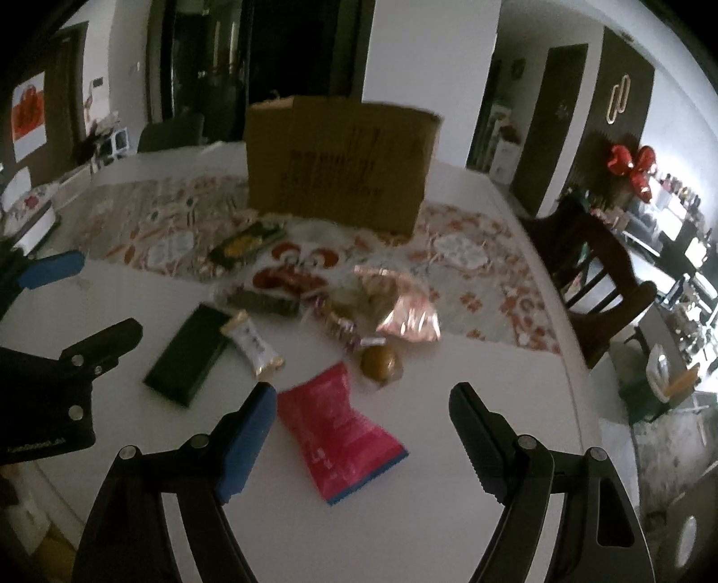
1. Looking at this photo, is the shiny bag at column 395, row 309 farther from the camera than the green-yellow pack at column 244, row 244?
No.
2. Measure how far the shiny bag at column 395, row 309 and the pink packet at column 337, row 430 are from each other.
Roughly 3.8 in.
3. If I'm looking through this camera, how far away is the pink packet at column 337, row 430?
I'd estimate 5.7 in.
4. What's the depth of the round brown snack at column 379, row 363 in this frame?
Roughly 7.5 in from the viewpoint.
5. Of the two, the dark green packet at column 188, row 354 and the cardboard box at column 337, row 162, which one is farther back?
The cardboard box is farther.
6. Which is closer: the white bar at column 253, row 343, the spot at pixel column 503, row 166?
The white bar at column 253, row 343, it seems.
